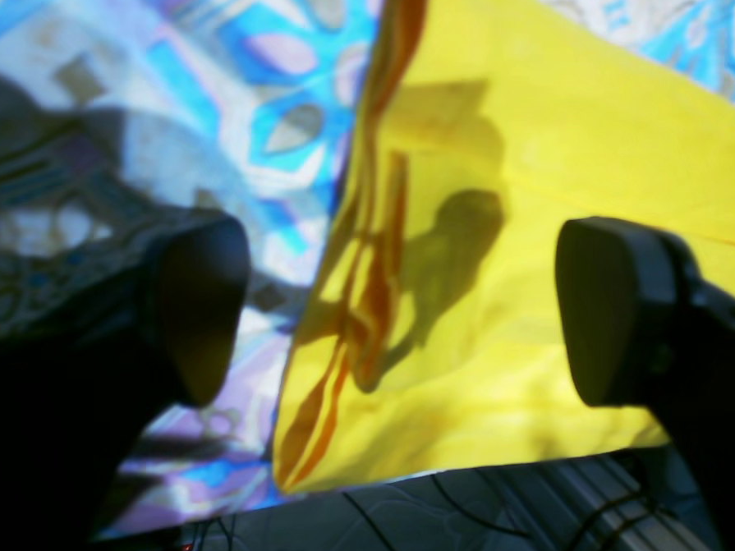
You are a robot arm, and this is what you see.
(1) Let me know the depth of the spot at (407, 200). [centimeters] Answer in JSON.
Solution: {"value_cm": 13}
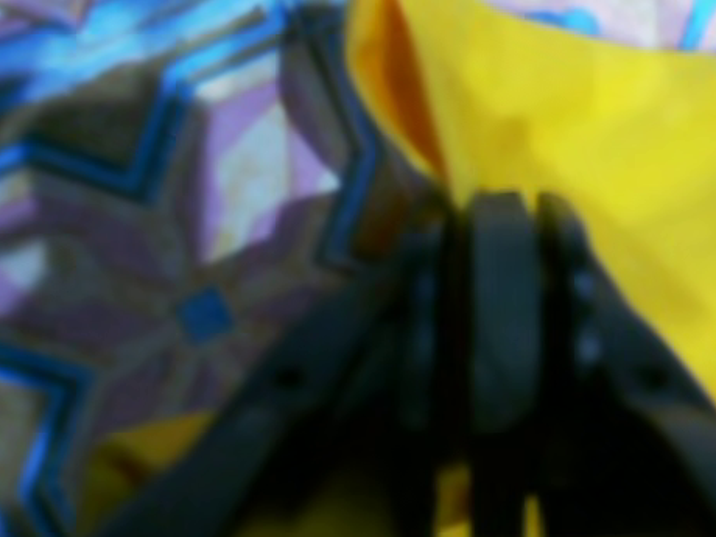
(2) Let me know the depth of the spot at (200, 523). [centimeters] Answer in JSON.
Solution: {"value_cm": 7}
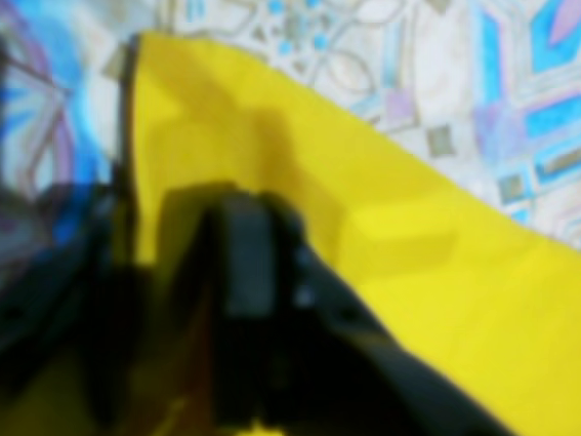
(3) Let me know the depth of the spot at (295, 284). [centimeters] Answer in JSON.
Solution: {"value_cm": 9}
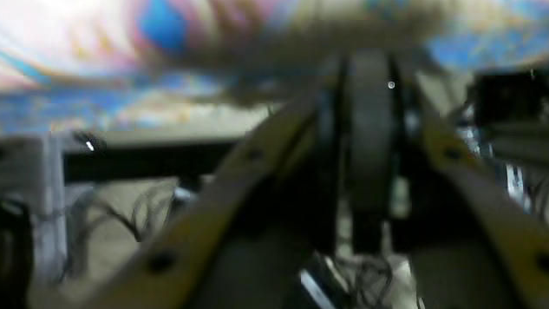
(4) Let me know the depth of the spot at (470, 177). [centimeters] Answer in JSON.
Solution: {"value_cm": 8}
